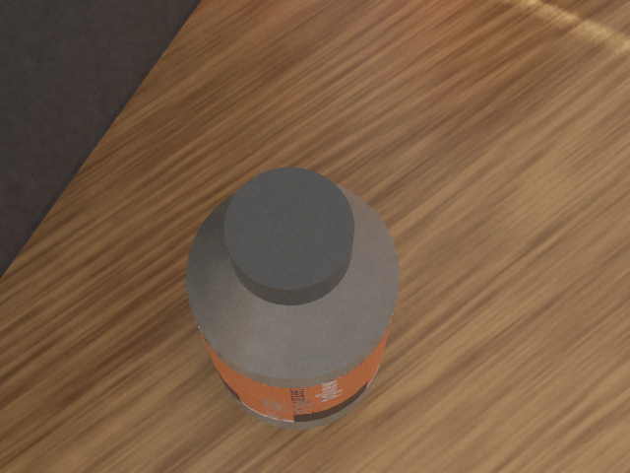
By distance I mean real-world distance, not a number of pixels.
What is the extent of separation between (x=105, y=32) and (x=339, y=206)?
0.113 m

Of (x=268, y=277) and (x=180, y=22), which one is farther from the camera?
(x=180, y=22)

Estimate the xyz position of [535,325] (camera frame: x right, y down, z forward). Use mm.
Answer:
(75, 30, 341)

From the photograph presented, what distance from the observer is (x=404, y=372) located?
1.101 ft

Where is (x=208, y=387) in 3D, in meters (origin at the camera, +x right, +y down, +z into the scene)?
(-0.035, 0.050, 0.334)

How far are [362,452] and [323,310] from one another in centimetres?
9.9

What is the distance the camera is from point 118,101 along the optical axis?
14.04 inches

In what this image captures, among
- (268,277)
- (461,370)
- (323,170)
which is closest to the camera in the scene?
(268,277)

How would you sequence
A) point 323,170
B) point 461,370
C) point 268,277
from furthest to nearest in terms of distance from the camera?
1. point 323,170
2. point 461,370
3. point 268,277

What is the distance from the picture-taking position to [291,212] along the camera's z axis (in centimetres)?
23.3

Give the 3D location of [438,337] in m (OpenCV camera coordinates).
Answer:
(0.042, 0.034, 0.340)

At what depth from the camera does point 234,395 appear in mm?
315

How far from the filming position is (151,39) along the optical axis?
0.351 metres

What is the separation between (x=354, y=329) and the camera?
25.2 cm

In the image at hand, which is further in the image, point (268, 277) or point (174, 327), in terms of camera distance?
point (174, 327)

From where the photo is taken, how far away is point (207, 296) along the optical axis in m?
0.254

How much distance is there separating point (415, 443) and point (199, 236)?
4.39 inches

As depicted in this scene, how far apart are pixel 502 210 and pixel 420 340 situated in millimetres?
56

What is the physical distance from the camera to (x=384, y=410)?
1.087 feet

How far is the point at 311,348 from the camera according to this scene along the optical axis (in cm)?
24.9

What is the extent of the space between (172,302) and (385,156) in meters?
0.092

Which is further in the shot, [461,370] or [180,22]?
[180,22]
